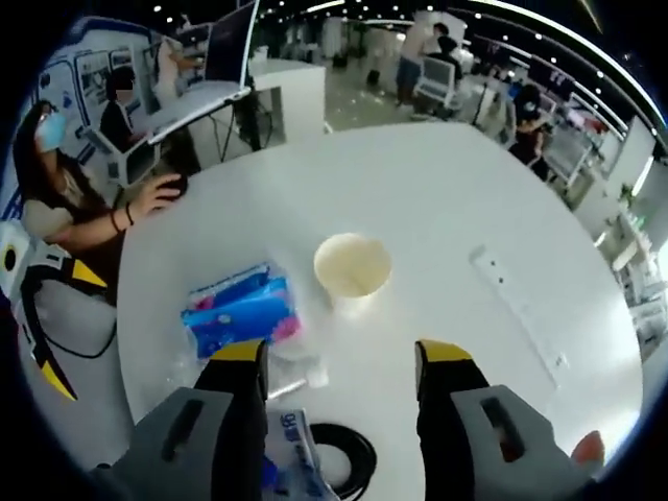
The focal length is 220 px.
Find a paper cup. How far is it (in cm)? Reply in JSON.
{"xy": [353, 265], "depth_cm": 23.0}
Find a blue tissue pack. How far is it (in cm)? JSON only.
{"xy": [238, 318], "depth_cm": 22.1}
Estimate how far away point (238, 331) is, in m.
0.22
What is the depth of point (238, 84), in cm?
37.3
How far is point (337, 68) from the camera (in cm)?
336.3
